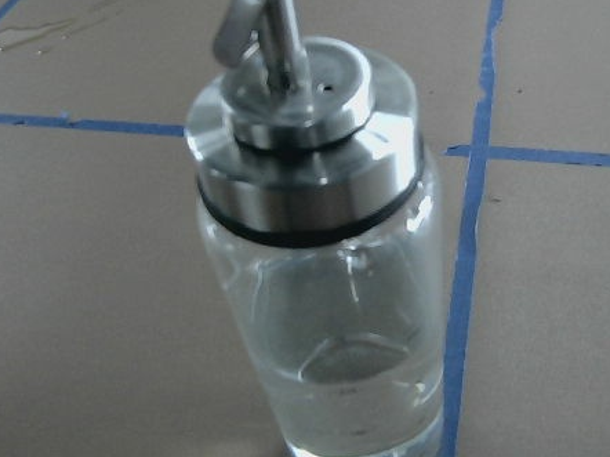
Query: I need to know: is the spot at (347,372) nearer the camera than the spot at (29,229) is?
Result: Yep
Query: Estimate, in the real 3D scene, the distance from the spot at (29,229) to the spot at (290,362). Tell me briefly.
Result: ~254 mm
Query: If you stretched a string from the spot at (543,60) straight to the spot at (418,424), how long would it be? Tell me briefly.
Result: ~296 mm
